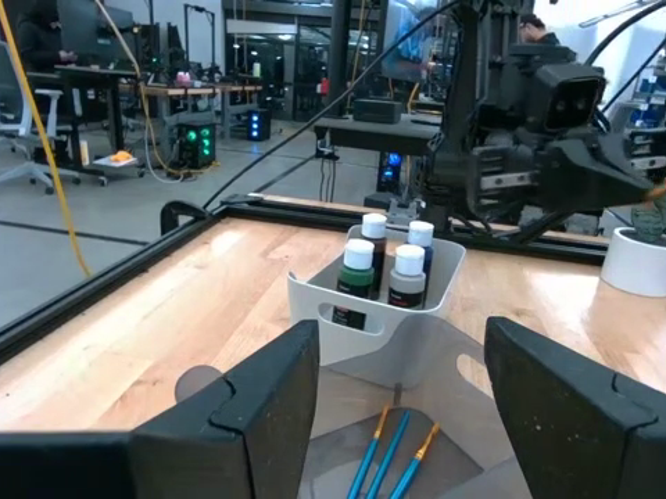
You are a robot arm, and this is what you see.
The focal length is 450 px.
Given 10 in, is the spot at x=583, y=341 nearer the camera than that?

no

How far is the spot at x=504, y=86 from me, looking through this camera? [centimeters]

42.9 cm

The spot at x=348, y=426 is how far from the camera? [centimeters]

34.1 cm

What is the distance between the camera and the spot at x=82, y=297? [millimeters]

477 mm

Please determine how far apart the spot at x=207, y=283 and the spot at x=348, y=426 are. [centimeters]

28.1 cm

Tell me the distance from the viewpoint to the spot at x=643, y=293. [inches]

24.0 in

